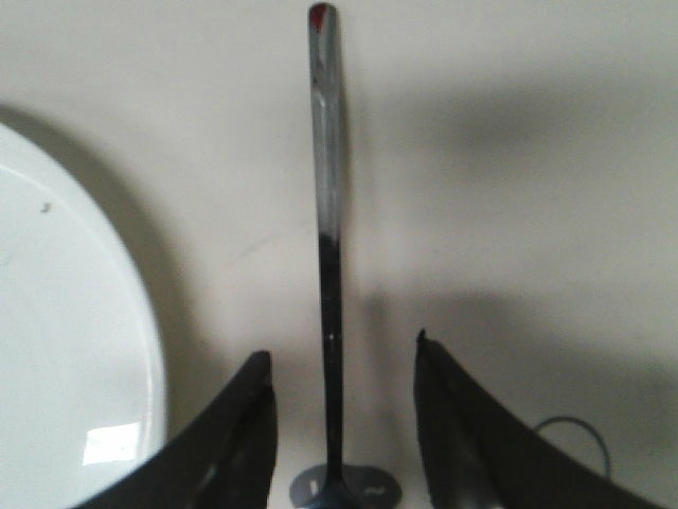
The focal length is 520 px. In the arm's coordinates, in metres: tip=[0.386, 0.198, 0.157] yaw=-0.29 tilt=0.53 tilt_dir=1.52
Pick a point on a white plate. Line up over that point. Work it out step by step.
White plate: at (83, 382)
Where the gripper would land: (365, 370)
Error right in the picture ≈ -0.086 m
Error up in the picture ≈ -0.003 m
Picture right, in the arm's axes = (cos(yaw), sin(yaw)) = (cos(-0.29), sin(-0.29)) = (0.958, -0.286)
Picture up, in the arm's axes = (-sin(yaw), cos(yaw)) = (0.286, 0.958)
Move = error right × picture right + error up × picture up = -0.086 × (0.958, -0.286) + (-0.003) × (0.286, 0.958) = (-0.083, 0.022) m
New position = tip + move = (0.386, 0.198) + (-0.083, 0.022) = (0.303, 0.220) m
Length of the move = √((-0.083)² + 0.022²) = 0.086 m
Lined up already (within 0.02 m)? 0.086 ≥ 0.02, so no
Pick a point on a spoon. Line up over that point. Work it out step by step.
Spoon: at (328, 68)
Where the gripper would land: (365, 370)
Error right in the picture ≈ -0.008 m
Error up in the picture ≈ 0.090 m
Picture right, in the arm's axes = (cos(yaw), sin(yaw)) = (cos(-0.29), sin(-0.29)) = (0.958, -0.286)
Picture up, in the arm's axes = (-sin(yaw), cos(yaw)) = (0.286, 0.958)
Move = error right × picture right + error up × picture up = -0.008 × (0.958, -0.286) + 0.090 × (0.286, 0.958) = (0.018, 0.089) m
New position = tip + move = (0.386, 0.198) + (0.018, 0.089) = (0.404, 0.287) m
Length of the move = √(0.018² + 0.089²) = 0.091 m
Lined up already (within 0.02 m)? 0.091 ≥ 0.02, so no
